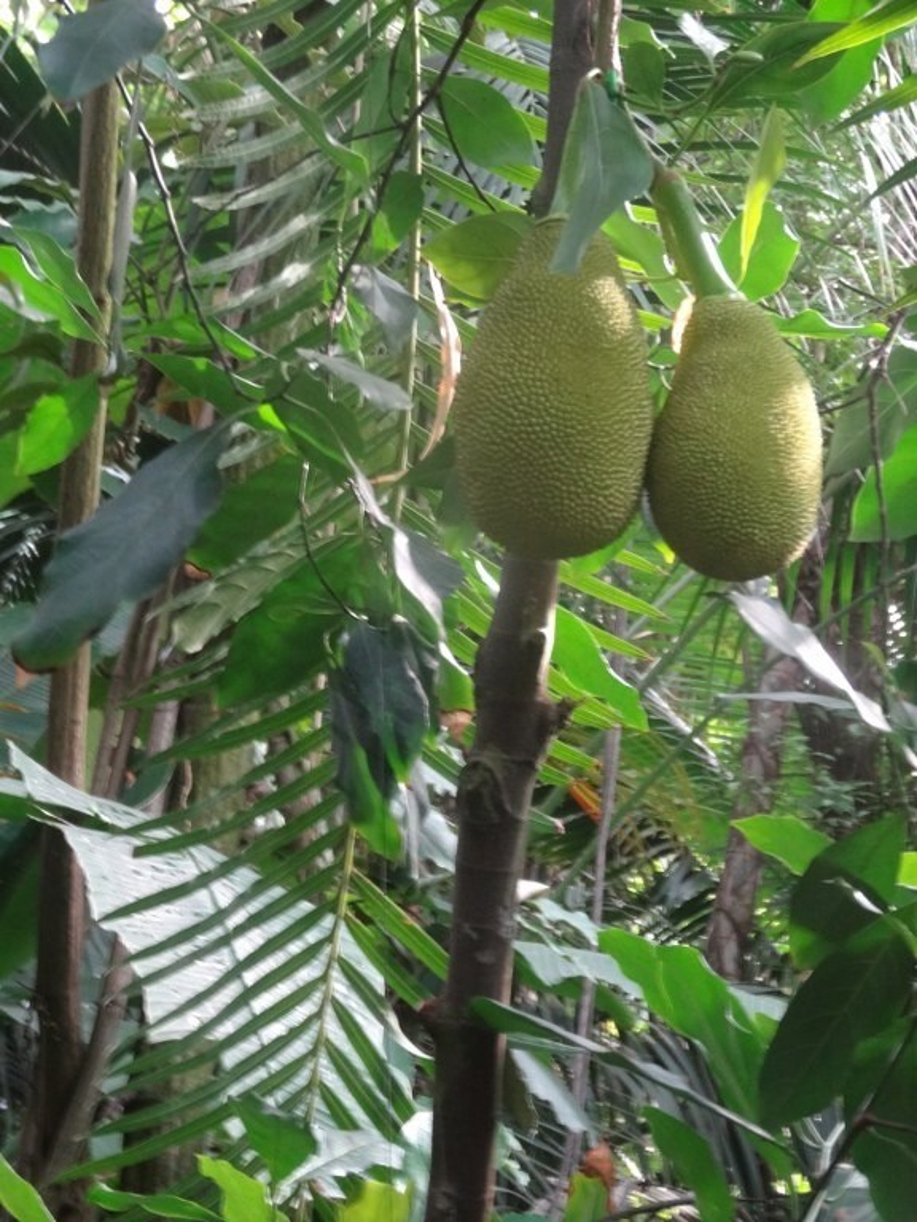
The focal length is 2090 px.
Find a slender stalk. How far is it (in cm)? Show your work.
Position in the image: (69, 694)
Opposite edges: (53, 1203), (101, 89)
Apparent size = sqrt((101 - 53)**2 + (1203 - 89)**2) = 1115 px
True size ~ 136.2 cm
Distance = focal length * true size / apparent size = 2090 * 136.2 / 1115 = 255.3 cm
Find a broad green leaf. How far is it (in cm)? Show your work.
Position in the image: (121, 549)
Opposite edges: (23, 664), (223, 435)
Apparent size = sqrt((223 - 23)**2 + (664 - 435)**2) = 304 px
True size ~ 25.9 cm
Distance = focal length * true size / apparent size = 2090 * 25.9 / 304 = 178.1 cm
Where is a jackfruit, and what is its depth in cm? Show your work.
Position in the image: (556, 403)
Opposite edges: (543, 556), (559, 218)
Apparent size = sqrt((559 - 543)**2 + (556 - 218)**2) = 338 px
True size ~ 29.2 cm
Distance = focal length * true size / apparent size = 2090 * 29.2 / 338 = 180.6 cm
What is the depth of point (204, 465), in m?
1.865
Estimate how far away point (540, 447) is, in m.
1.779
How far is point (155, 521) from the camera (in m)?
1.805
